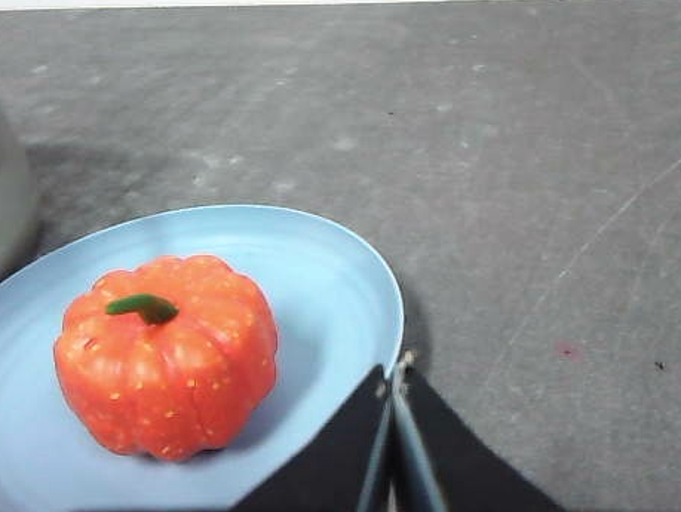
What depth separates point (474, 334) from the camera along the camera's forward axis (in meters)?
0.298

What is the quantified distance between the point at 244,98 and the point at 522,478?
1.660ft

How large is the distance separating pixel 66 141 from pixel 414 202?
28.7 centimetres

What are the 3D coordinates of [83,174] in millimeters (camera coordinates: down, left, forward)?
(-56, 175, 475)

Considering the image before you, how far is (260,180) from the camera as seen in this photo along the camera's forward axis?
440 millimetres

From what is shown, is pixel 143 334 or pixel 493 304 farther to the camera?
pixel 493 304

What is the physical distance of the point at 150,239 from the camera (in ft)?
1.194

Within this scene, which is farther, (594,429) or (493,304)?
(493,304)

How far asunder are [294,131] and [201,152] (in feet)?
0.223

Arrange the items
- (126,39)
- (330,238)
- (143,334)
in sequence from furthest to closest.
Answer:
(126,39)
(330,238)
(143,334)

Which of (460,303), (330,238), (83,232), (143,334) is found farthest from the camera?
(83,232)

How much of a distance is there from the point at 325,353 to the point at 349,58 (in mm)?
378

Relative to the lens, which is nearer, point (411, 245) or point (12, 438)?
point (12, 438)

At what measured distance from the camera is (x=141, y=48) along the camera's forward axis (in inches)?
27.27

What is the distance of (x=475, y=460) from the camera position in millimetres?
90

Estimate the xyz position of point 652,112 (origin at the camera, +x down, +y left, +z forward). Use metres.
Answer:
(-0.099, -0.215, 0.447)

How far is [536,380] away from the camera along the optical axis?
272mm

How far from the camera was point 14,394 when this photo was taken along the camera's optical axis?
11.80 inches

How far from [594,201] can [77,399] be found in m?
0.279

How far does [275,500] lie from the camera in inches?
3.19

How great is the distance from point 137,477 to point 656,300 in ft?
0.763

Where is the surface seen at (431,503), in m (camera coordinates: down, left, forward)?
(0.031, -0.011, 0.084)

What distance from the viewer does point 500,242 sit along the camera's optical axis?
0.351 metres
